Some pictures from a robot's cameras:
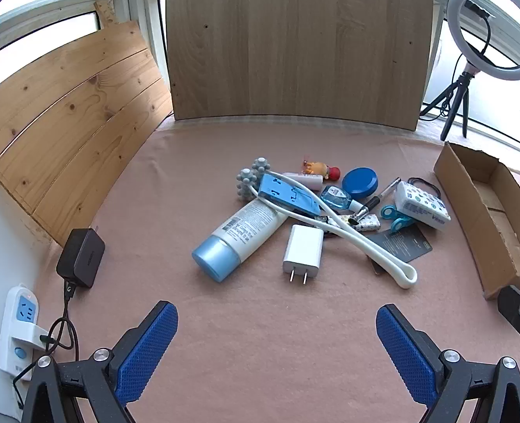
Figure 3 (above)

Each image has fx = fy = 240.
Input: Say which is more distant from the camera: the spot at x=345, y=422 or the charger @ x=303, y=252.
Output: Probably the charger @ x=303, y=252.
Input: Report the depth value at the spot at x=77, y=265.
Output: 21.3 centimeters or so.
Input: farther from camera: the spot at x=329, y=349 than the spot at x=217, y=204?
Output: no
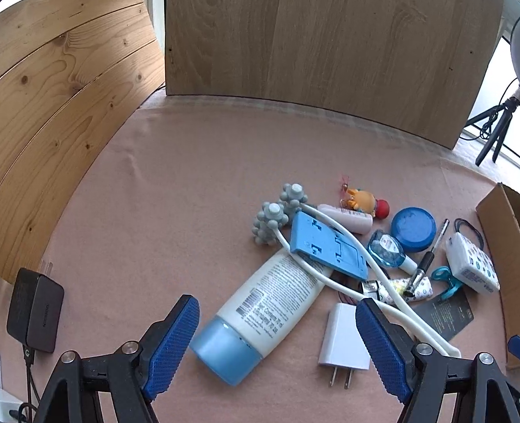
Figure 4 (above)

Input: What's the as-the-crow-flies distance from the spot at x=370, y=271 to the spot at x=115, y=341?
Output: Roughly 23.1 centimeters.
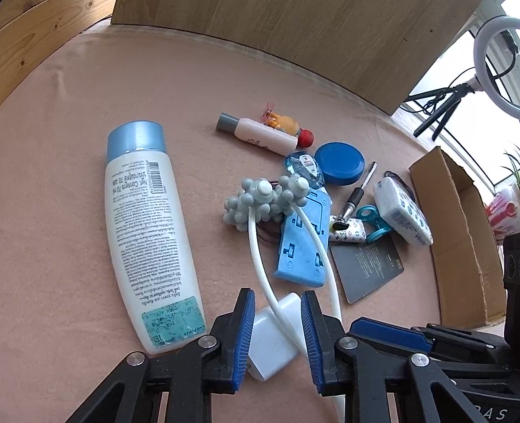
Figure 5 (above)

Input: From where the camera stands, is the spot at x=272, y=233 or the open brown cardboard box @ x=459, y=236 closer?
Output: The spot at x=272, y=233 is closer to the camera.
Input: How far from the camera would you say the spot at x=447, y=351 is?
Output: Its depth is about 10.3 centimeters.
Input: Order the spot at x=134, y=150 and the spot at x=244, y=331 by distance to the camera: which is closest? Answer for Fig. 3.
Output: The spot at x=244, y=331 is nearer.
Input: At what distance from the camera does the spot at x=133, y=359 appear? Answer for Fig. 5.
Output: It's about 6.3 centimeters away.
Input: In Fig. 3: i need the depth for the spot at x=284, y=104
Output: About 46.5 centimeters from the camera.
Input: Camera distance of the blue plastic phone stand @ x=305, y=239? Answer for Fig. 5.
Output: That's 16.6 centimeters.
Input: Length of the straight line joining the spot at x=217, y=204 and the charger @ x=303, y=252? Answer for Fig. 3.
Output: Roughly 13.4 centimeters in a straight line.
